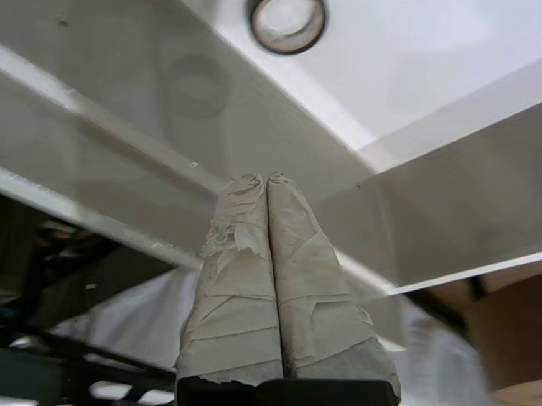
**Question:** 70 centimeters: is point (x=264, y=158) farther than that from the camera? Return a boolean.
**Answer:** false

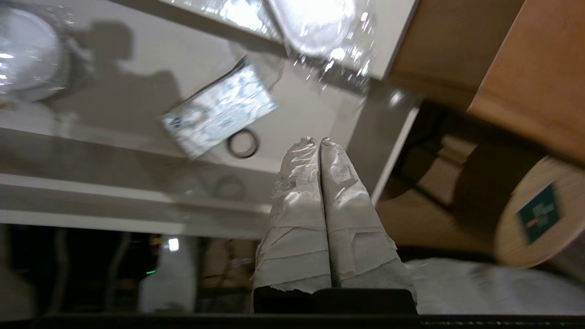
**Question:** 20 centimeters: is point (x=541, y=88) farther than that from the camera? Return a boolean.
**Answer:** true

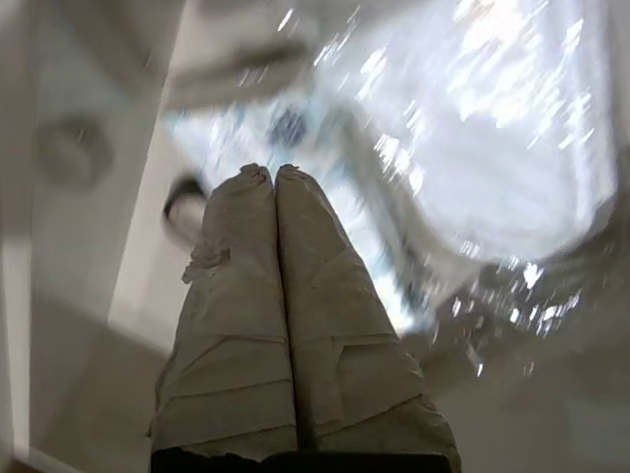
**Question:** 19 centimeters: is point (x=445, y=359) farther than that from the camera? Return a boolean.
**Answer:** true

